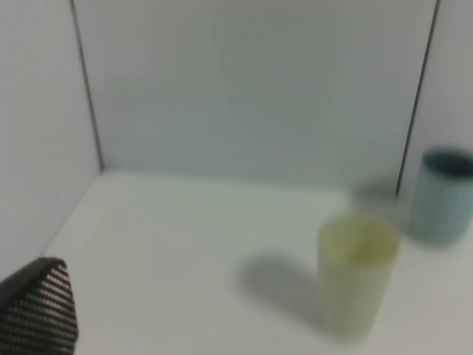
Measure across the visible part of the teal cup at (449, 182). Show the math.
Real span ≈ 11.1 cm
Edge pixels: (435, 242), (458, 149)
Apparent span = sqrt((458 - 435)^2 + (242 - 149)^2) = 96 px
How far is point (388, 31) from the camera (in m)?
0.58
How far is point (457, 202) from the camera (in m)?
0.56
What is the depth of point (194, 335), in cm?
47.4
